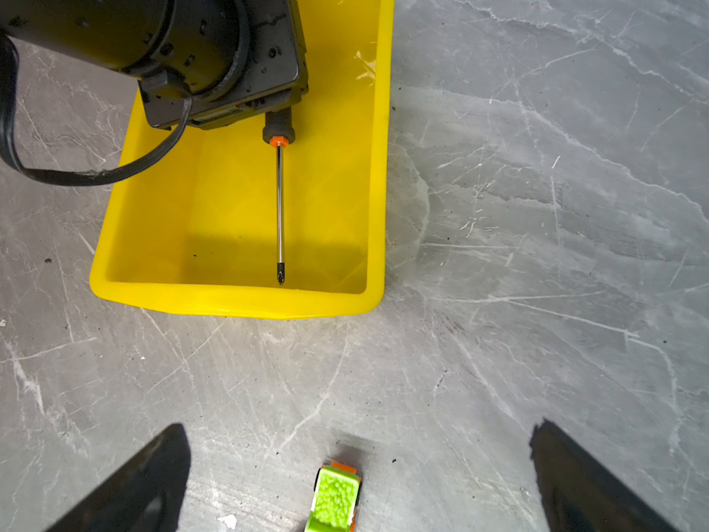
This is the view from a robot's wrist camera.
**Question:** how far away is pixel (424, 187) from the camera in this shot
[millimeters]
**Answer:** About 277 millimeters.

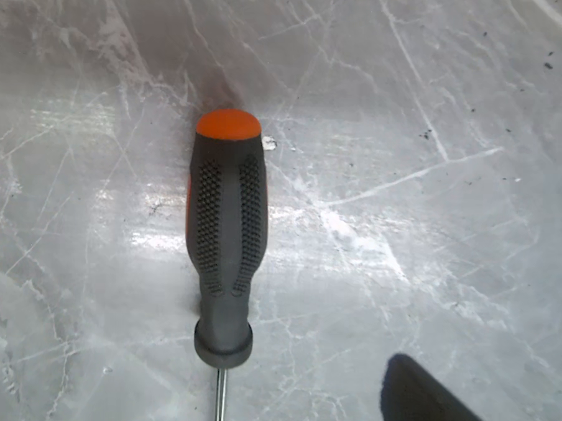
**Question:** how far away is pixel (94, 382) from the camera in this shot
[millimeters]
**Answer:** About 201 millimeters.

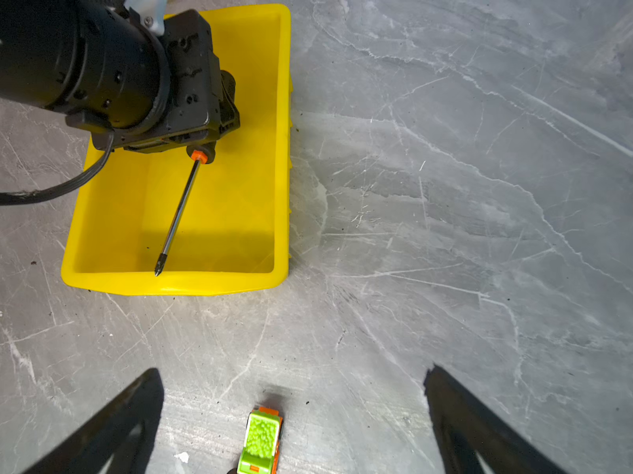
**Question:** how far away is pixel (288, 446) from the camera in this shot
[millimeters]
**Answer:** About 230 millimeters.

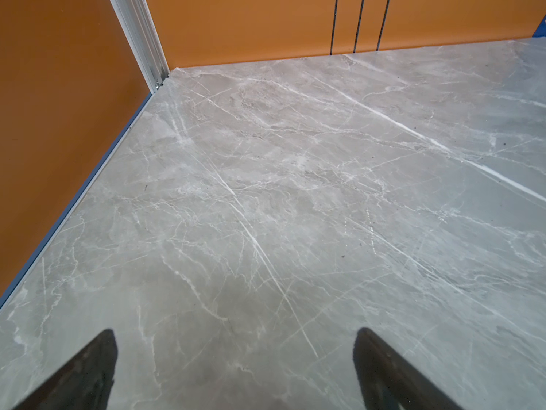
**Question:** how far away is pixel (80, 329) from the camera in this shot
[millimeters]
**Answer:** About 180 millimeters.

